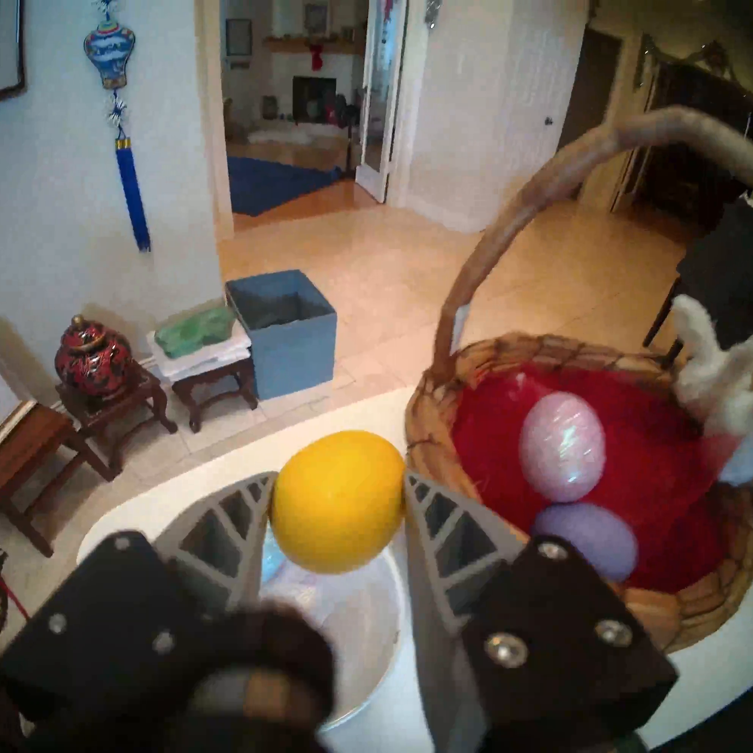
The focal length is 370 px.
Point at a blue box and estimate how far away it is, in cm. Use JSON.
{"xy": [290, 337], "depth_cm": 127.9}
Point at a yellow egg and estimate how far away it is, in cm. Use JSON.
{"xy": [337, 499], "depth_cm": 10.0}
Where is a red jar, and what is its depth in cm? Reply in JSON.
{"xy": [93, 357], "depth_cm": 93.7}
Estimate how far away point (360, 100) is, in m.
3.377
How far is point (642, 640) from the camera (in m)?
0.048
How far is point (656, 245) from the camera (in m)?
3.296
